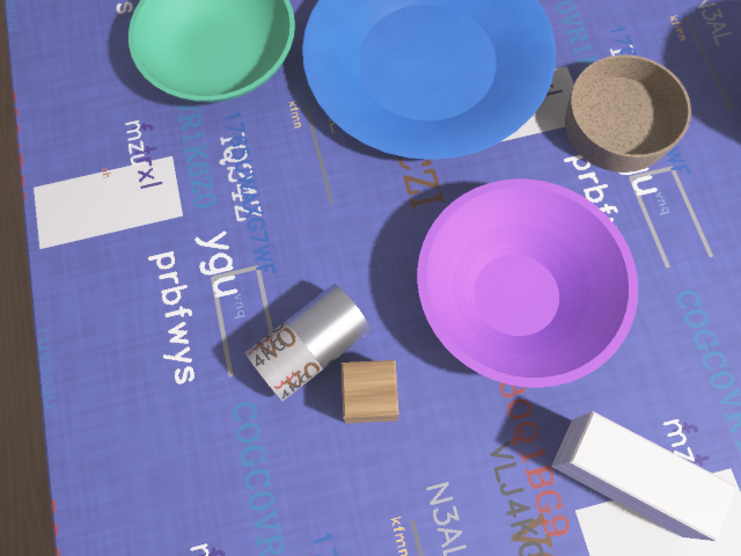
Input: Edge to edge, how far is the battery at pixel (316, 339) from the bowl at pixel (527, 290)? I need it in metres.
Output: 0.030
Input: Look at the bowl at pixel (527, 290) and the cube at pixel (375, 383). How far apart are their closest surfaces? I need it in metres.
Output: 0.025
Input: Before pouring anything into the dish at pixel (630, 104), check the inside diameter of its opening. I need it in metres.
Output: 0.067
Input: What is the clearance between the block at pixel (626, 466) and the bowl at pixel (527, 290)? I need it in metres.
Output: 0.017
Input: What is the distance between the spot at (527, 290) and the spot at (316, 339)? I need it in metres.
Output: 0.126
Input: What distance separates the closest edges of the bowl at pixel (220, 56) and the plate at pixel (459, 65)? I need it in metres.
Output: 0.007
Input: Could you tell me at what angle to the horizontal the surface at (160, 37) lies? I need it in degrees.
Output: 42
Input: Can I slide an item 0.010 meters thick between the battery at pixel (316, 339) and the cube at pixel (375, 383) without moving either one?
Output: no
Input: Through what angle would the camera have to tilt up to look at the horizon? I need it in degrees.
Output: 71
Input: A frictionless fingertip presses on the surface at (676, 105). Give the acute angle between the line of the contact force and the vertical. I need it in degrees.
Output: 85
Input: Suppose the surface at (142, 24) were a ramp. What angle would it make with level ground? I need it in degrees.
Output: 63
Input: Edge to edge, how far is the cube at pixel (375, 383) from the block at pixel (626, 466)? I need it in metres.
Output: 0.084
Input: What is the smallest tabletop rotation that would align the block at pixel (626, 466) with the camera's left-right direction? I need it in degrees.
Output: 29
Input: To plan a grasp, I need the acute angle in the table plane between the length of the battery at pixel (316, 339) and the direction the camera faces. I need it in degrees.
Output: 54
